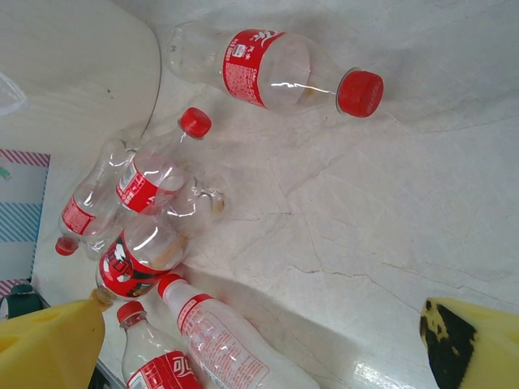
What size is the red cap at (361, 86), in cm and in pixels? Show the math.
True size ≈ 3.0 cm
Edge pixels: (352, 115), (367, 71)
Apparent size = sqrt((367 - 352)^2 + (115 - 71)^2) = 46 px
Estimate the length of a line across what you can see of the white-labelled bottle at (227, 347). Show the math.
True size ≈ 5.1 cm
Edge pixels: (206, 371), (249, 323)
Apparent size = sqrt((249 - 206)^2 + (371 - 323)^2) = 64 px
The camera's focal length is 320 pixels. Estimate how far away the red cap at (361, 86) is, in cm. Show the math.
Depth = focal length * true size / apparent size = 320 * 3.0 / 46 = 20.9 cm
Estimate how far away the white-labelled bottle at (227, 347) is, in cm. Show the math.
Depth = focal length * true size / apparent size = 320 * 5.1 / 64 = 25.5 cm
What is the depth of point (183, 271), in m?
0.369
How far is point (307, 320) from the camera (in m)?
0.264
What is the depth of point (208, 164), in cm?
35.8
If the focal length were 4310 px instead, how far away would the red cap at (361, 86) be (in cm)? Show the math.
Depth = focal length * true size / apparent size = 4310 * 3.0 / 46 = 281.1 cm
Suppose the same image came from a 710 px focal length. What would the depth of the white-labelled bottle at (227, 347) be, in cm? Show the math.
Depth = focal length * true size / apparent size = 710 * 5.1 / 64 = 56.6 cm
